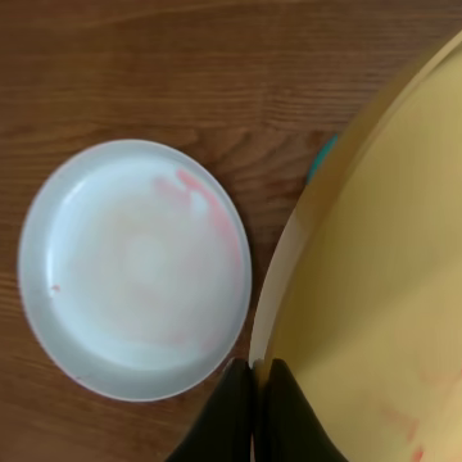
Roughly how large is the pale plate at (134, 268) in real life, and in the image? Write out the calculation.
Real size ≈ 18.5 cm
Opposite edges: (134, 140), (134, 401)
Apparent size = 401 - 140 = 261 px
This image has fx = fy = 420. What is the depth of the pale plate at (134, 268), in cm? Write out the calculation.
Depth = focal length * real size / apparent size = 420 * 18.5 / 261 = 29.8 cm
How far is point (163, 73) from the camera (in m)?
0.309
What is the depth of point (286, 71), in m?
0.285
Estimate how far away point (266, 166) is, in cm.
28.9
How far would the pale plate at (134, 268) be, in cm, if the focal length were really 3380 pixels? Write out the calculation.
Depth = focal length * real size / apparent size = 3380 * 18.5 / 261 = 239.6 cm
